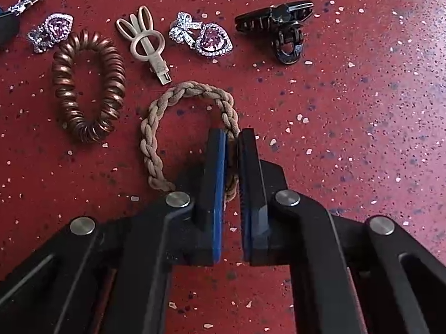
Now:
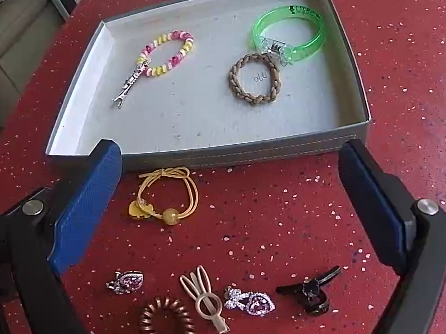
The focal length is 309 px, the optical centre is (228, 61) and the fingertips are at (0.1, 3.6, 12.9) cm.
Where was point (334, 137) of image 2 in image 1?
out of view
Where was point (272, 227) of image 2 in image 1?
out of view
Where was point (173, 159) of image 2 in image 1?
out of view
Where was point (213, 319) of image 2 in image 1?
[151, 59]
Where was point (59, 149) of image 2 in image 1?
out of view
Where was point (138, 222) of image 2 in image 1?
out of view
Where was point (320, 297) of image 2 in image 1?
[295, 32]
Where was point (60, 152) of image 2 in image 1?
out of view
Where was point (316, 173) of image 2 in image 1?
out of view
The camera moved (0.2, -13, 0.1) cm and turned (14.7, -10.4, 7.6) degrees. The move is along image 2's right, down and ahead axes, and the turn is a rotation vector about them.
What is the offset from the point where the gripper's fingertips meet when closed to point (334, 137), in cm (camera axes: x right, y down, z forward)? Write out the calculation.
Same point in image 1: out of view, so can't triangulate
Estimated depth ≈ 20.5 cm
Right of the camera ≈ 7.6 cm
Down from the camera ≈ 5.3 cm
Offset = (right, down, depth) - fingertips = (7.6, 5.3, 20.5) - (0.1, 3.6, 12.9) = (7.5, 1.7, 7.6) cm
If I closed now, would that point be between the fingertips? no
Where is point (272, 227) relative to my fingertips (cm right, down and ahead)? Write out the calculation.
Same point in image 1: out of view, so can't triangulate
Estimated depth ≈ 19.6 cm
Right of the camera ≈ 3.2 cm
Down from the camera ≈ 11.9 cm
Offset = (right, down, depth) - fingertips = (3.2, 11.9, 19.6) - (0.1, 3.6, 12.9) = (3.1, 8.3, 6.7) cm
If I closed now, would that point be between the fingertips? no
